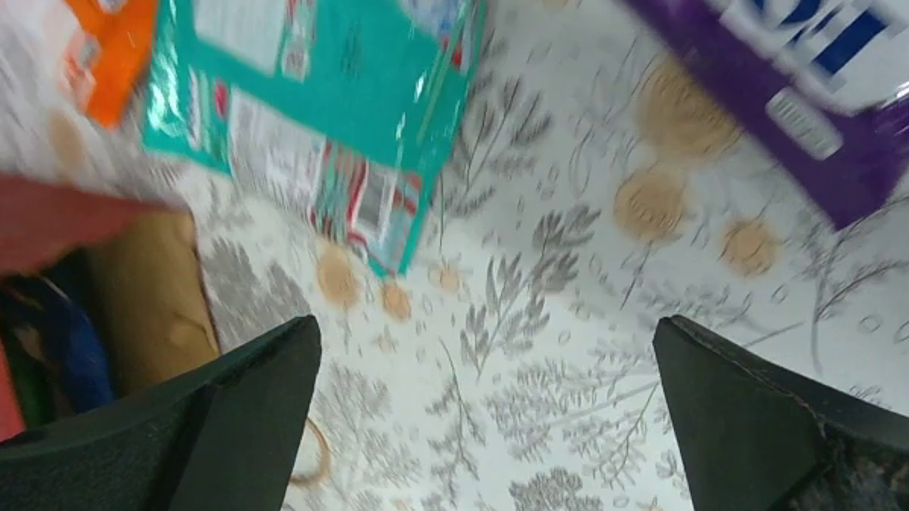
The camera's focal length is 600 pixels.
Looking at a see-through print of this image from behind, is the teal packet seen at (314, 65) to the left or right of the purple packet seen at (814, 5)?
Right.
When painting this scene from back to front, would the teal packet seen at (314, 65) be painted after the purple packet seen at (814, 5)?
No.
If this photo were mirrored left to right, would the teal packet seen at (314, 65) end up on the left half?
No.
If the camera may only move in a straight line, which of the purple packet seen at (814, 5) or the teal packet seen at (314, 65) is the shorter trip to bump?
The purple packet.
